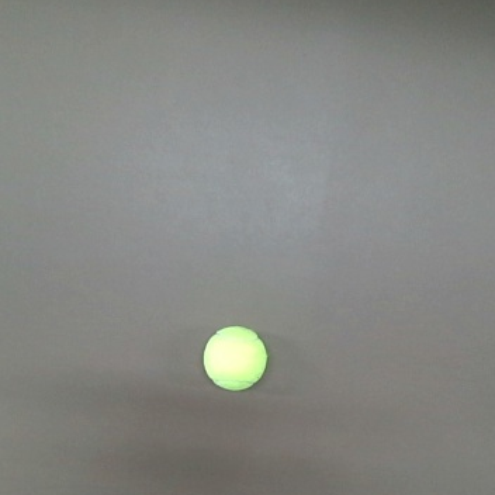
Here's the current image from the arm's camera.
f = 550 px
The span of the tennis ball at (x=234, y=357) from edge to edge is 6.3cm.
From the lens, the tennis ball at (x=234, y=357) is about 54.9cm away.
